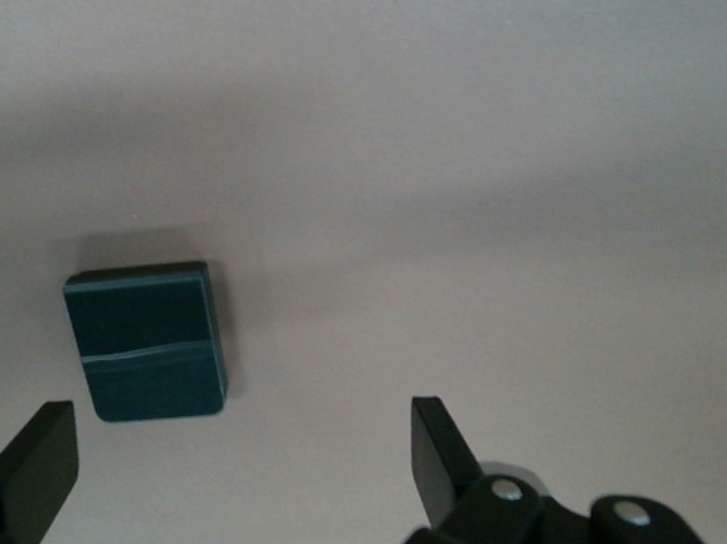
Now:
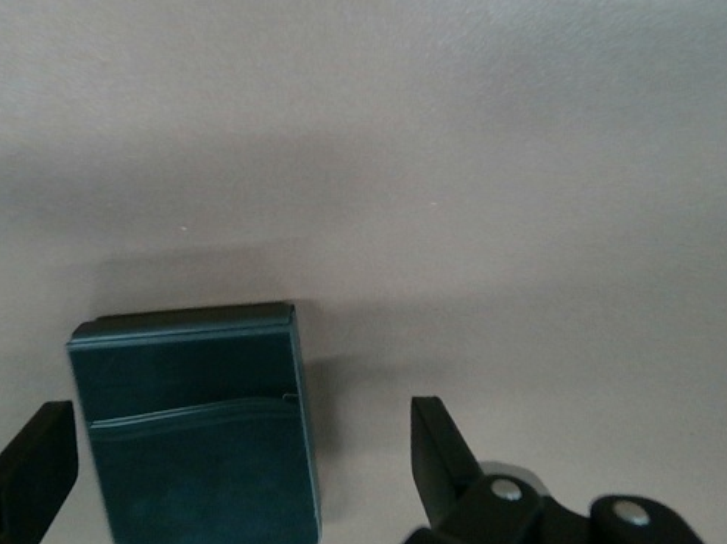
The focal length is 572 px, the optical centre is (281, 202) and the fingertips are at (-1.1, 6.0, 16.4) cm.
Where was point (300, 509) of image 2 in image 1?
[211, 387]
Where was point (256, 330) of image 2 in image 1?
[181, 279]
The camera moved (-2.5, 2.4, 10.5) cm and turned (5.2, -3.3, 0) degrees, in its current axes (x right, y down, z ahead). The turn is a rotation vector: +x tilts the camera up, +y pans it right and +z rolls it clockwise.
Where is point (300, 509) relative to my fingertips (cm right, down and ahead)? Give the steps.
Match in image 1: (211, 387)
Lens distortion: small
With the camera's turn undone = (211, 387) rotated by (-5.2, 3.3, 0) degrees = (242, 445)
Disparity in y = 445 - 509 = -64 px
Pixels from centre = 445 - 202 = 243 px
Depth = (focal length * move down - pixels from centre * move ahead) / disparity = (572 * 2.4 - 243 * 10.5) / (-64) = (1372.8 - 2551.5) / (-64) = -1178.7 / (-64) = 18.4 cm
Right of the camera = (x - centre x) * depth / focal length = (300 - 281) * 18.4 / 572 = 0.6 cm
Down from the camera = (y - centre y) * depth / focal length = (509 - 202) * 18.4 / 572 = 9.9 cm
Offset = (right, down, depth) - fingertips = (0.6, 9.9, 18.4) - (-1.1, 6.0, 16.4) = (1.7, 3.9, 2.0) cm
Would closing now pinch that exact spot? no
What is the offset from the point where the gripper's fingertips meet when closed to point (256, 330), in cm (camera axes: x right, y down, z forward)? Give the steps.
Match in image 1: (181, 279)
Lens distortion: small
With the camera's turn undone = (181, 279) rotated by (-5.2, 3.3, 0) degrees = (213, 332)
Disparity in x = 213 - 256 = -43 px
Pixels from centre = 213 - 281 = -68 px
Depth = (focal length * move right - pixels from centre * move ahead) / disparity = (572 * (-2.5) - (-68) * 10.5) / (-43) = (-1430 - (-714)) / (-43) = -716 / (-43) = 16.7 cm
Right of the camera = (x - centre x) * depth / focal length = (256 - 281) * 16.7 / 572 = -0.7 cm
Down from the camera = (y - centre y) * depth / focal length = (330 - 202) * 16.7 / 572 = 3.7 cm
Offset = (right, down, depth) - fingertips = (-0.7, 3.7, 16.7) - (-1.1, 6.0, 16.4) = (0.4, -2.3, 0.3) cm
Would closing now pinch that exact spot? no
